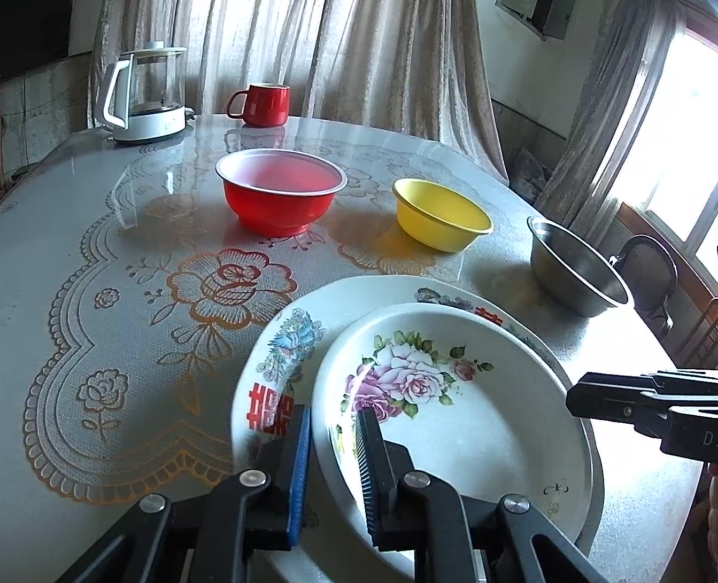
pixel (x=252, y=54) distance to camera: 1.274 metres
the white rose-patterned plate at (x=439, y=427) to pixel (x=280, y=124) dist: 0.625 metres
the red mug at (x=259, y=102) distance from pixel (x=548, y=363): 0.620 metres
